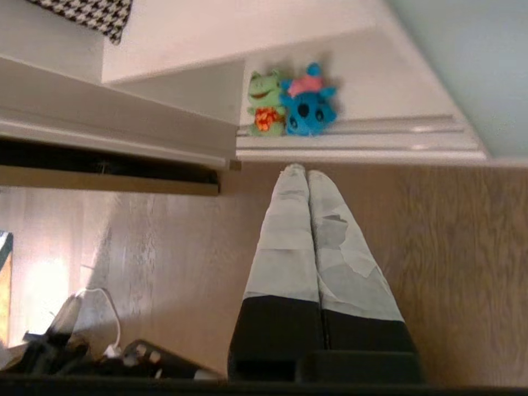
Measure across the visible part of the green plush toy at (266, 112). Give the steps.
Actual span ≈ 16.2 cm
Opposite edges: (266, 76), (266, 136)
Span in the image = 136 - 76 = 60 px
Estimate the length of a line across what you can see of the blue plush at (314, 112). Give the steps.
Actual span ≈ 11.6 cm
Opposite edges: (286, 117), (332, 109)
Span in the image = √((332 - 286)² + (117 - 109)²) = 47 px
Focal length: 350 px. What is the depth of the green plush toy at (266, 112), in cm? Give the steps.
Depth = focal length · actual span / span in the image = 350 · 16.2 / 60 = 94.5 cm
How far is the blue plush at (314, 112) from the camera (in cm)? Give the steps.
Depth = focal length · actual span / span in the image = 350 · 11.6 / 47 = 86.4 cm
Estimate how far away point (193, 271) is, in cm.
133.7
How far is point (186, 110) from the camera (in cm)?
95.4
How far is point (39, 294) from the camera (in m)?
2.12
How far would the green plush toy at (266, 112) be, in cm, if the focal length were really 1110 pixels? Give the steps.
Depth = focal length · actual span / span in the image = 1110 · 16.2 / 60 = 299.7 cm
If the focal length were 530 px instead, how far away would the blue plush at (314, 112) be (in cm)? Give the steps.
Depth = focal length · actual span / span in the image = 530 · 11.6 / 47 = 130.8 cm
